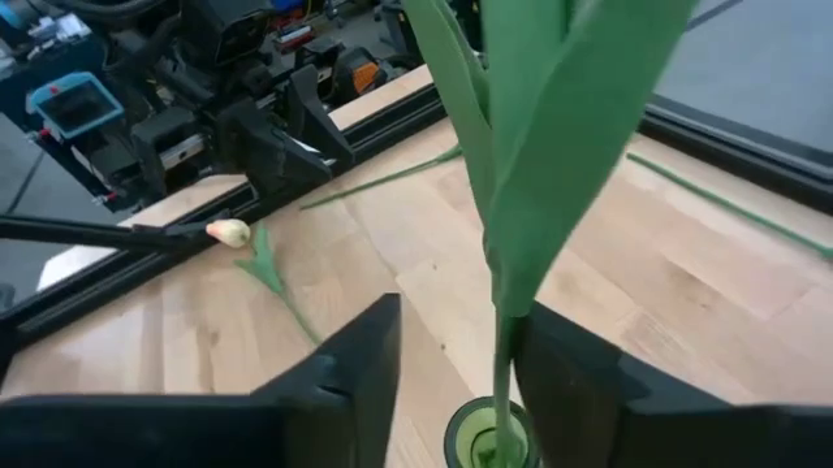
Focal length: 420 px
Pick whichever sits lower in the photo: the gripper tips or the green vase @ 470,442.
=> the green vase @ 470,442
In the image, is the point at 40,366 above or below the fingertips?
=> below
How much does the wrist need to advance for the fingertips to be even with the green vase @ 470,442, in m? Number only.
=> 0.027
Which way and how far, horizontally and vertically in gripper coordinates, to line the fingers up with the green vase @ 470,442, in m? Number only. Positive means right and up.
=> 0.010, -0.076
